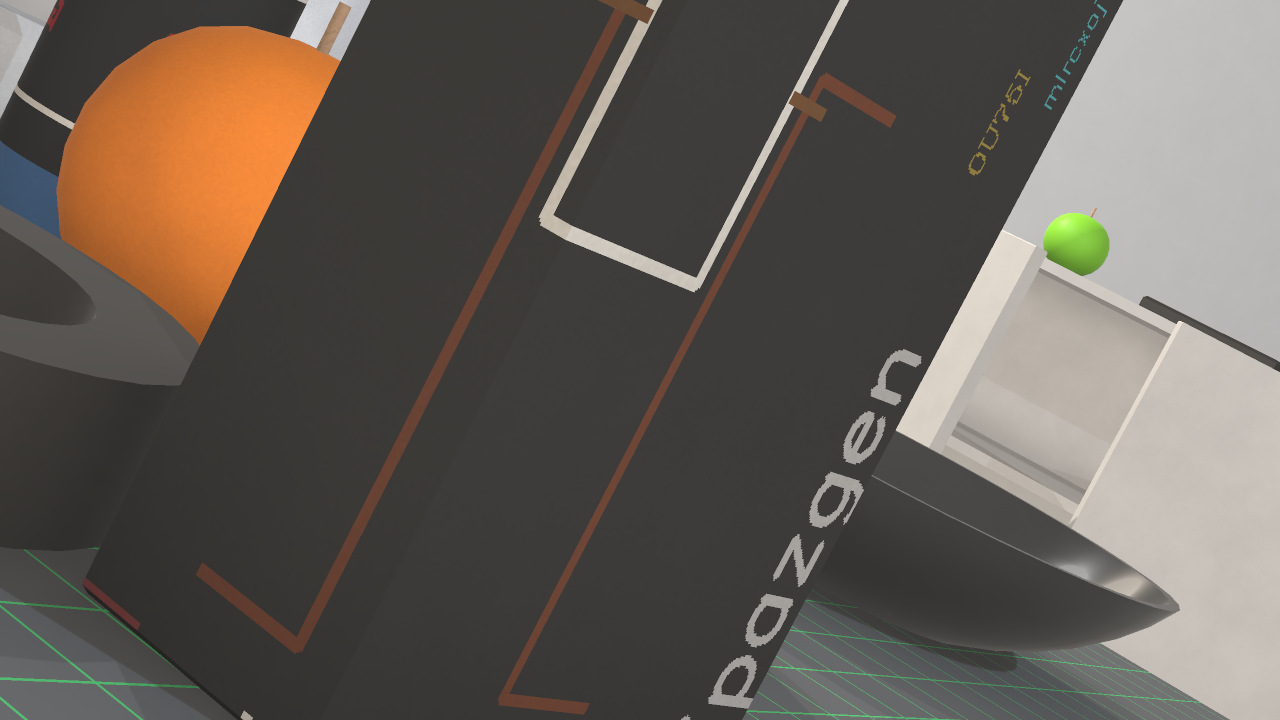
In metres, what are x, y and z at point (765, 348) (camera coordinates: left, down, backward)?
(-0.016, -0.001, -0.290)

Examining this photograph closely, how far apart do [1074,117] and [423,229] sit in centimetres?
430.3

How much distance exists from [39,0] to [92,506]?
0.307 metres

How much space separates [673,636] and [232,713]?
65 mm

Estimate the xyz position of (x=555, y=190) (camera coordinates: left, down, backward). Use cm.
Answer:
(0.9, -1.9, -25.3)

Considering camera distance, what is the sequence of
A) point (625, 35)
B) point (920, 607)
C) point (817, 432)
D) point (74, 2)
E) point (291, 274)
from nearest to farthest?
point (625, 35) → point (291, 274) → point (817, 432) → point (74, 2) → point (920, 607)

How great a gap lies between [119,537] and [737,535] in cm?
8.1

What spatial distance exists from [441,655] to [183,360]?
71 mm

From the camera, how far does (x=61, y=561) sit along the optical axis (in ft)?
0.947

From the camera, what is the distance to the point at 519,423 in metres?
0.260

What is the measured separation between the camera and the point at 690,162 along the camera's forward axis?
0.858ft

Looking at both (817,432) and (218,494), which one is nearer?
(218,494)

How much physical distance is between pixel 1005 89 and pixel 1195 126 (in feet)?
14.404

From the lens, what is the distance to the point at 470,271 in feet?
0.845

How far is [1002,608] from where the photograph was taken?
0.534 meters

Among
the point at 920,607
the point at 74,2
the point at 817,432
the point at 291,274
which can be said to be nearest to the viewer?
the point at 291,274

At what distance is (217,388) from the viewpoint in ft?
0.902

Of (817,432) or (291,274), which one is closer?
(291,274)

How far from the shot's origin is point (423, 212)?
0.862ft

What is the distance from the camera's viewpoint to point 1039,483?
202.3 cm

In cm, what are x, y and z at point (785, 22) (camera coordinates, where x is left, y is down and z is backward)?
(-1.7, -3.9, -26.3)

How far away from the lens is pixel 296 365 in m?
0.269
